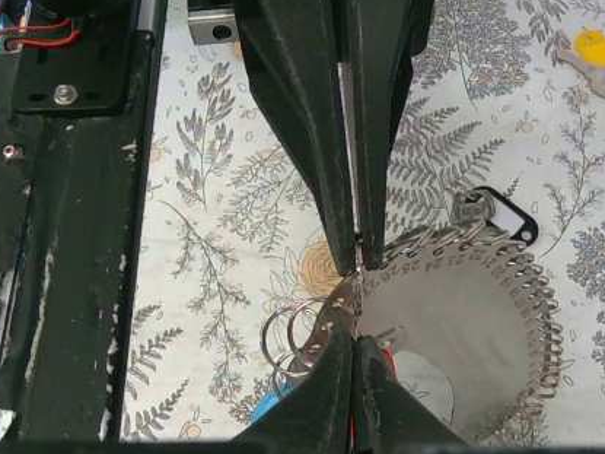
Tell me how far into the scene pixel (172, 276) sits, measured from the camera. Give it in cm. 33.3 centimetres.
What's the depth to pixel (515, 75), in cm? 38.3 centimetres.
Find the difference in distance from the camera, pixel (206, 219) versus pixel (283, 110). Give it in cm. 17.1 centimetres.
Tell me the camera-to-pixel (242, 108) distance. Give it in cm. 38.3 centimetres.
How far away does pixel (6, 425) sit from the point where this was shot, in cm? 30.0 centimetres.
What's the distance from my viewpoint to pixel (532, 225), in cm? 32.9 centimetres.
